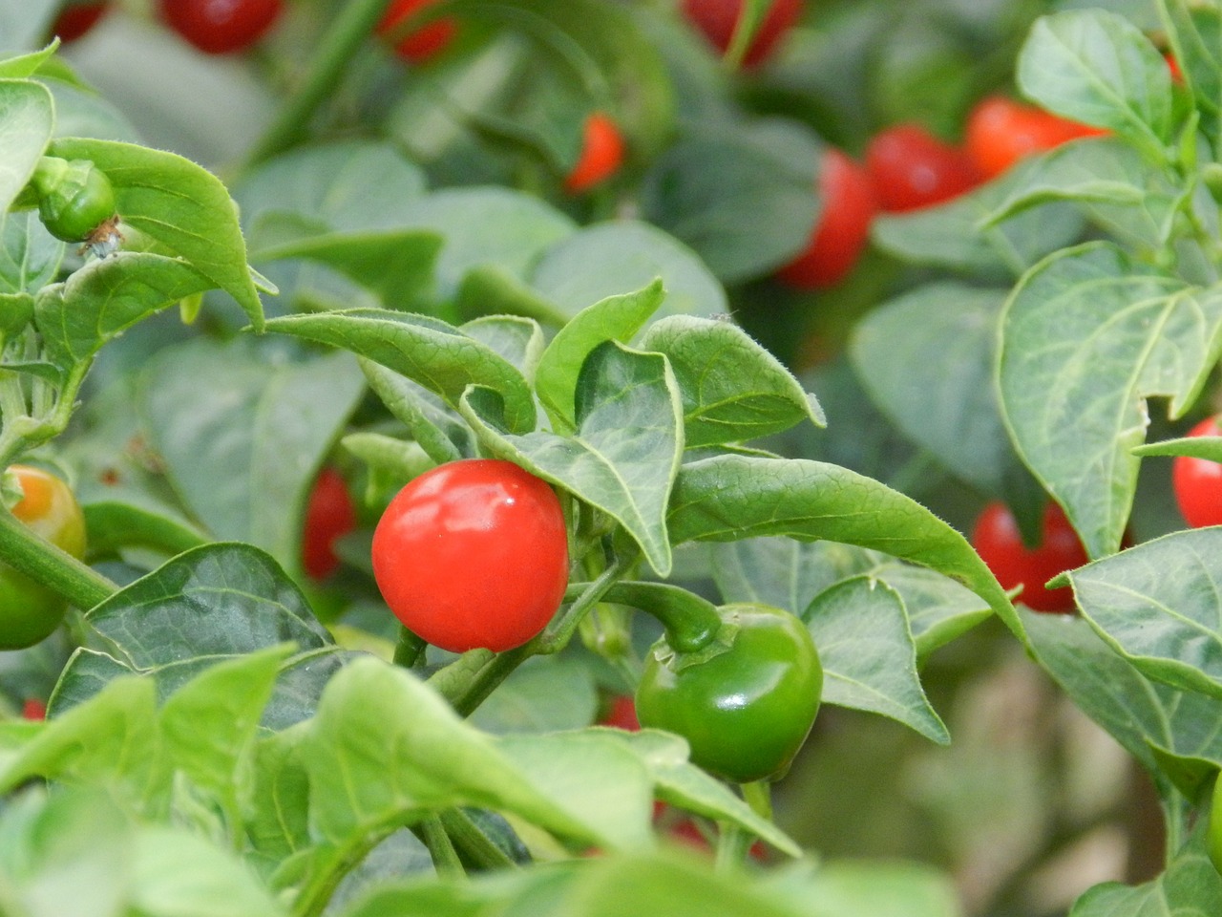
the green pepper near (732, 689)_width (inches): 0.9
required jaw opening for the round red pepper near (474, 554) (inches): 0.9
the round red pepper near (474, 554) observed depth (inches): 9.4
